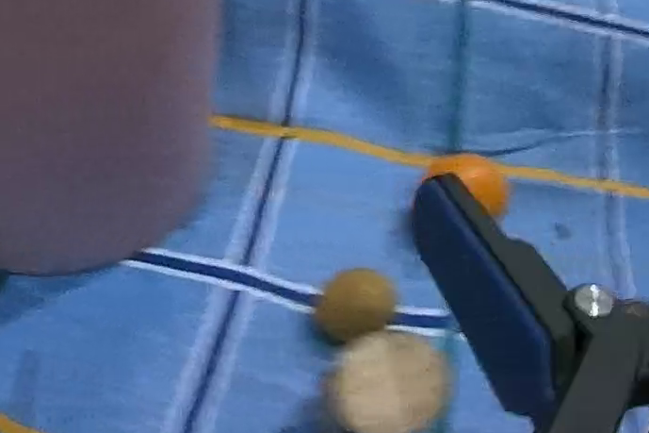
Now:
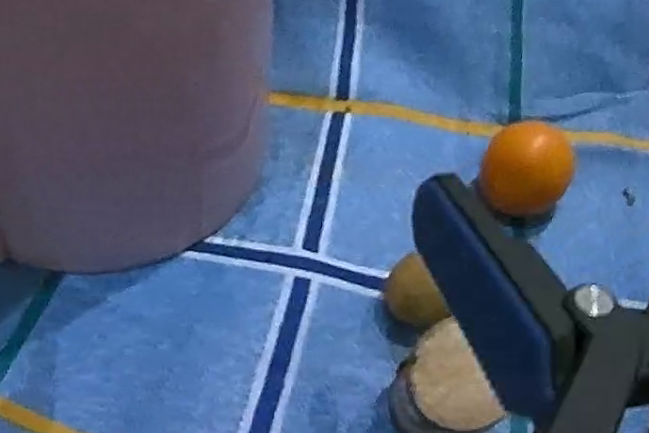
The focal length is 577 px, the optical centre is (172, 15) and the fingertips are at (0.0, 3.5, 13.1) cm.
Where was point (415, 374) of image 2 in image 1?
[337, 385]
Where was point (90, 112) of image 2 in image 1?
[46, 123]
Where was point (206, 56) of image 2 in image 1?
[156, 77]
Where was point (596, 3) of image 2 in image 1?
[541, 44]
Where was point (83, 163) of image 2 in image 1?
[35, 170]
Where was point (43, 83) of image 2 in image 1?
[5, 93]
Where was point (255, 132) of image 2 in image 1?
[198, 151]
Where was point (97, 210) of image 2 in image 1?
[45, 215]
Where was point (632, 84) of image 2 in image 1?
[574, 123]
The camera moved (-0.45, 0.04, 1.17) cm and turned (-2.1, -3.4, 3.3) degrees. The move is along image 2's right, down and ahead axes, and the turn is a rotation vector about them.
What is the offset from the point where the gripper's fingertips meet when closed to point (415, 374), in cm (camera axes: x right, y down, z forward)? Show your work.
In image 1: (337, 385)
Lens distortion: too large to triangulate
Depth ~ 11.3 cm
Right of the camera ~ 6.0 cm
Down from the camera ~ 8.9 cm
Offset = (right, down, depth) - fingertips = (6.0, 8.9, 11.3) - (0.0, 3.5, 13.1) = (6.0, 5.4, -1.8) cm
Between the fingers? no
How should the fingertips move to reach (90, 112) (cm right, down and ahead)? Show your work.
In image 1: (46, 123)
Lens distortion: small
With the camera's turn undone = (46, 123) rotated by (2.1, 3.4, -3.3) degrees = (88, 106)
Parallax in y = 106 - 112 = -6 px, too small to triangulate
Depth ~ 14.4 cm
Right of the camera = (x - centre x) * depth / focal length = (90 - 172) * 14.4 / 577 = -2.0 cm
Down from the camera = (y - centre y) * depth / focal length = (112 - 15) * 14.4 / 577 = 2.4 cm
Offset = (right, down, depth) - fingertips = (-2.0, 2.4, 14.4) - (0.0, 3.5, 13.1) = (-2.0, -1.1, 1.3) cm
Between the fingers? no
